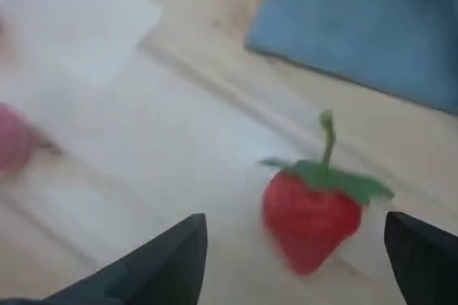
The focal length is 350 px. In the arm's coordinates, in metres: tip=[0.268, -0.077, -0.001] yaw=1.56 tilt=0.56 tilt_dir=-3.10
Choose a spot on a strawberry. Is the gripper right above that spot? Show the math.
Strawberry: at (316, 196)
Where the gripper would land: (297, 226)
Offset right in the image ≈ 0.007 m
Offset up in the image ≈ 0.010 m
Image right, in the arm's axes = (cos(yaw), sin(yaw)) = (cos(1.56), sin(1.56)) = (0.011, 1.000)
Image up, in the arm's axes = (-sin(yaw), cos(yaw)) = (-1.000, 0.011)
Move = offset right · image right + offset up · image up = 0.007 · (0.011, 1.000) + 0.010 · (-1.000, 0.011) = (-0.010, 0.007) m
New position = tip + move = (0.268, -0.077) + (-0.010, 0.007) = (0.258, -0.070) m
Distance to move = √((-0.010)² + 0.007²) = 0.012 m
Lined up (within 0.02 m)? 0.012 < 0.02, so yes
